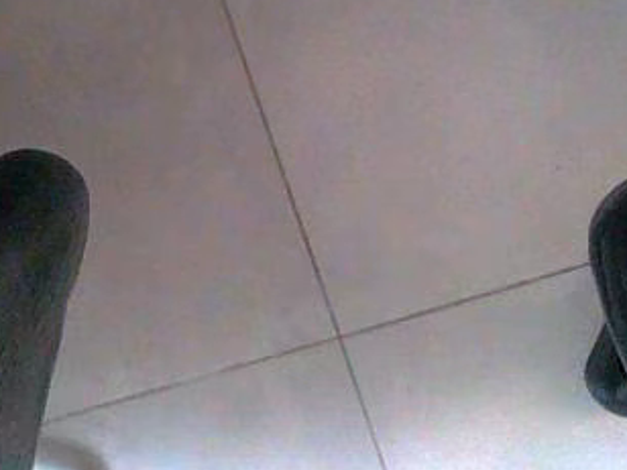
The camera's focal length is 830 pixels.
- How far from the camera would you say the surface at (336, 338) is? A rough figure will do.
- 67 cm.
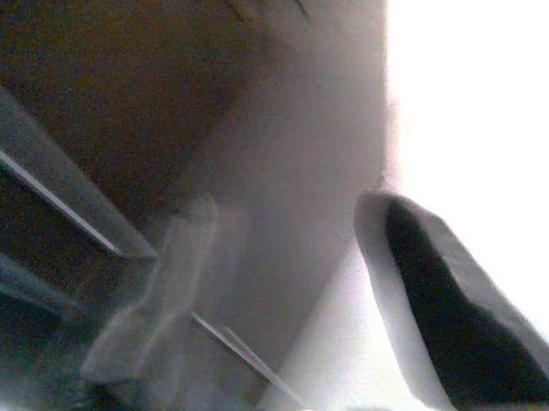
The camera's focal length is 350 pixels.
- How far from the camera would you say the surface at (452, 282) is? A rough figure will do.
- 7 cm.
